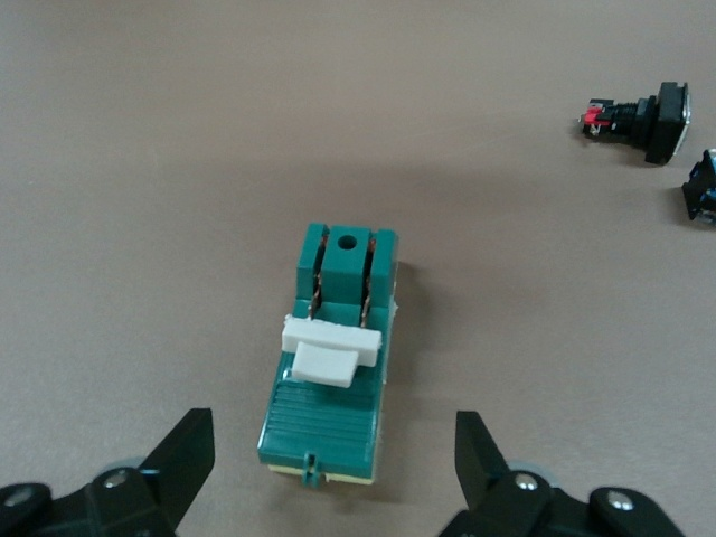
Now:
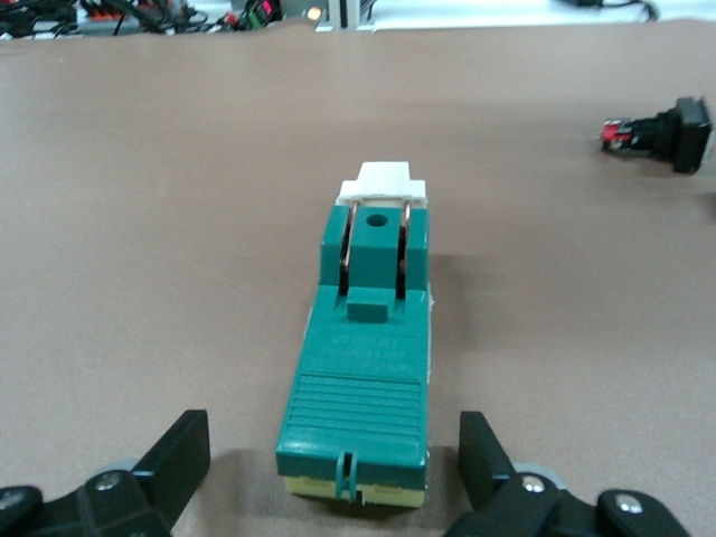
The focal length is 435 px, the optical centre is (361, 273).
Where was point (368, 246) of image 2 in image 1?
[337, 271]
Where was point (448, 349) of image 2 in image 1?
[408, 347]
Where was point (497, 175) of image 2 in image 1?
[475, 159]
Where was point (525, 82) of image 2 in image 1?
[521, 38]
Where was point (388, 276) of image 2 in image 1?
[355, 295]
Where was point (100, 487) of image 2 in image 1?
on the gripper
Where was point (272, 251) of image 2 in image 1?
[258, 241]
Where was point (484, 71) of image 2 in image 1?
[481, 21]
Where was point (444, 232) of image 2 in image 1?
[418, 224]
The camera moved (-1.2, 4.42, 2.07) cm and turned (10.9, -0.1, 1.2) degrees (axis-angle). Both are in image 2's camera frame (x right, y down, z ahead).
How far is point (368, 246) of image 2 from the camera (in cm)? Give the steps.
In image 1: (337, 271)
Lens distortion: small
Without the rotation = (337, 271) rotated by (-10.9, 0.1, -1.2) degrees = (338, 355)
Disparity in y = 355 - 246 = 109 px
Pixels from centre = 355 - 273 = 82 px
Depth = (focal length · move down - pixels from centre · move ahead) / disparity = (435 · 4.42 - 82 · 2.07) / 109 = (1922.7 - 169.74) / 109 = 1752.96 / 109 = 16.1 cm
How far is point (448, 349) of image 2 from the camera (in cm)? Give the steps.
In image 1: (408, 347)
Lens distortion: small
Without the rotation = (408, 347) rotated by (-10.9, 0.1, -1.2) degrees = (414, 435)
Disparity in y = 435 - 349 = 86 px
Pixels from centre = 435 - 273 = 162 px
Depth = (focal length · move down - pixels from centre · move ahead) / disparity = (435 · 4.42 - 162 · 2.07) / 86 = (1922.7 - 335.34) / 86 = 1587.36 / 86 = 18.5 cm
